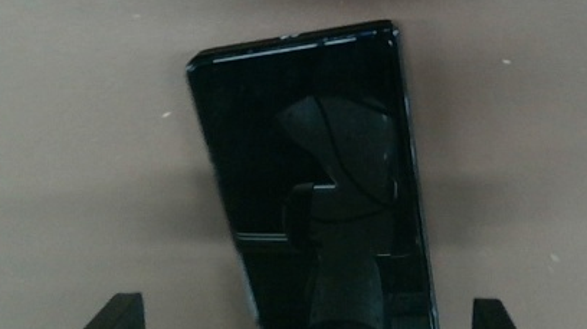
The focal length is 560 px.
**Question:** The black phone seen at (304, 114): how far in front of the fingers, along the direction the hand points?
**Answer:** about 28mm

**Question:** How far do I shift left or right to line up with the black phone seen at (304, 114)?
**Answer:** 4mm to the left

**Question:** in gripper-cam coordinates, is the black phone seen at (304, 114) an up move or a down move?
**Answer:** up

